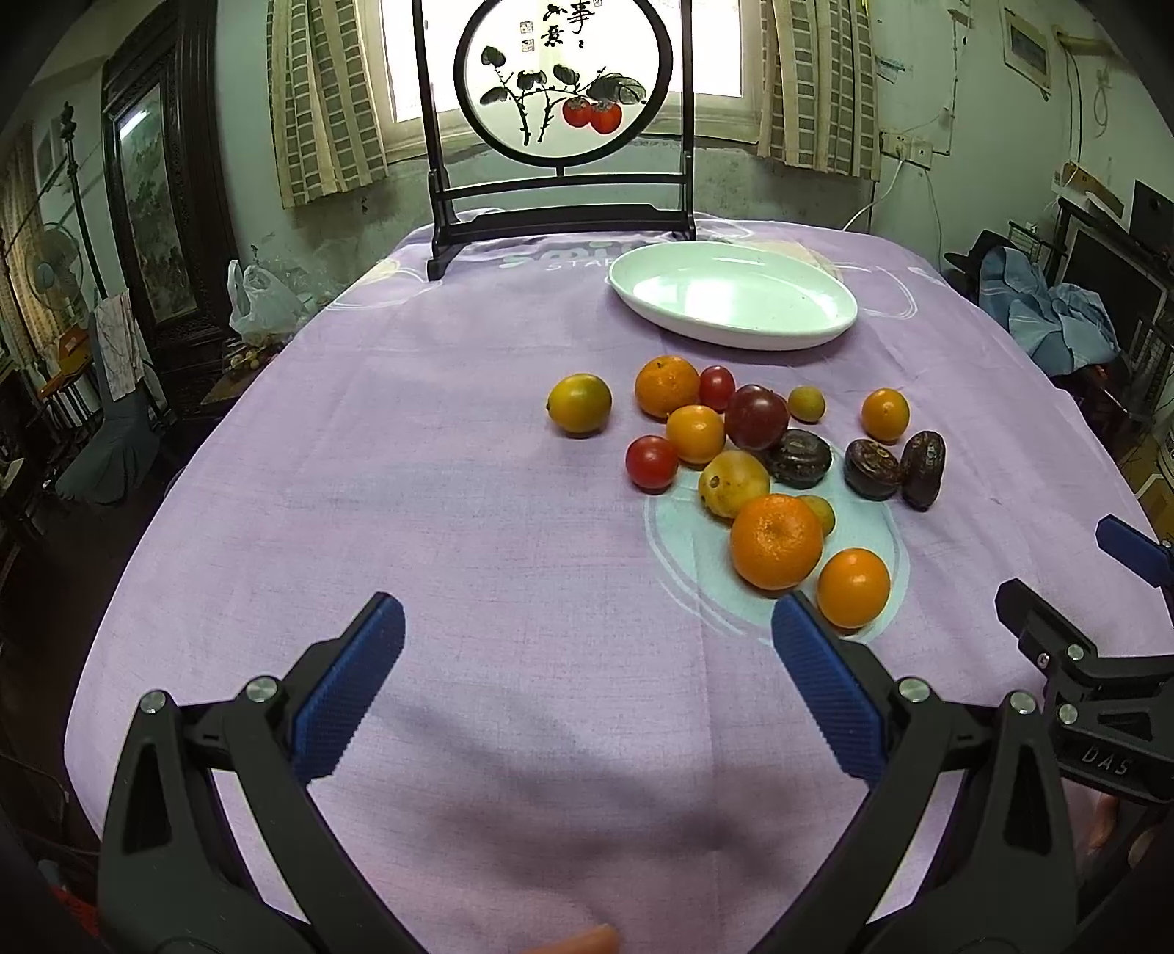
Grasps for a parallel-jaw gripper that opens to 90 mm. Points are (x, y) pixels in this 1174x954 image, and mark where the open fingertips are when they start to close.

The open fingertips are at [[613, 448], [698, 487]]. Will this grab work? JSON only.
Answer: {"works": true}

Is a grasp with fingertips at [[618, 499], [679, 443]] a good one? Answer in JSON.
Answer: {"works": false, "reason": "blocked"}

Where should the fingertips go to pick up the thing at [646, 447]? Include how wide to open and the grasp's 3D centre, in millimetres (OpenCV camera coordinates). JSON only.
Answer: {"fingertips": [[606, 467], [696, 473]], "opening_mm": 51, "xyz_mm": [37, 3, 255]}

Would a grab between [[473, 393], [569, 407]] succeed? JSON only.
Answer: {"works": false, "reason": "finger_hits_object"}

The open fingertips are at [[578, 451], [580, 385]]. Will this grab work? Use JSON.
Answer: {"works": true}

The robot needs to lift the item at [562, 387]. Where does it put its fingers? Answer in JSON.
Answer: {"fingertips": [[529, 406], [636, 426]]}

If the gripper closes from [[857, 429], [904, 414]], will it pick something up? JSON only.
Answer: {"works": true}

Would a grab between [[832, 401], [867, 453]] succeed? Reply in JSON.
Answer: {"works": false, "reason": "misses"}

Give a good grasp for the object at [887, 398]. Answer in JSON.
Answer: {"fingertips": [[848, 406], [916, 442]]}

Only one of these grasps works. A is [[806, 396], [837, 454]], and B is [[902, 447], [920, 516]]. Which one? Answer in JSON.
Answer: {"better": "B", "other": "finger_hits_object"}

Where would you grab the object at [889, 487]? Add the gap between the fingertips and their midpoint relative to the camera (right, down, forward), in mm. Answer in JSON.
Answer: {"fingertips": [[899, 453], [906, 503]], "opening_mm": 47, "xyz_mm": [198, 7, 232]}

